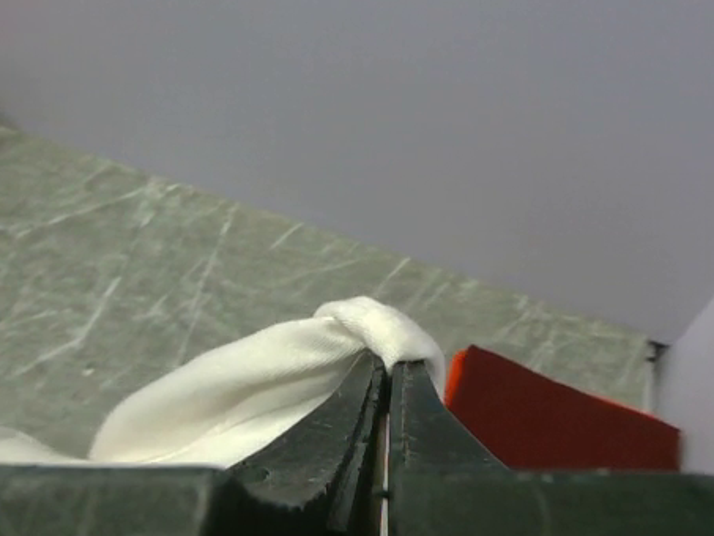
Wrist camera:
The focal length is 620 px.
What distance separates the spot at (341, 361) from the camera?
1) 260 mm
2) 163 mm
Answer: 2
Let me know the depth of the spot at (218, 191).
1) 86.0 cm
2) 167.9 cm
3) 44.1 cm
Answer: 1
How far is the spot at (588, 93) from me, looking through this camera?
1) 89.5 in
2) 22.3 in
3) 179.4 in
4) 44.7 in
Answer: 2
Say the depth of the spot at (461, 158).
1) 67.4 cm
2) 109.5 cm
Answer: 1
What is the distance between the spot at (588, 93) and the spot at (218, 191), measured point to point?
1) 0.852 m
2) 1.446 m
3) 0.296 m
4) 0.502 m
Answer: 4
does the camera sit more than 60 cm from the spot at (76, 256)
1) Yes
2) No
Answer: 1
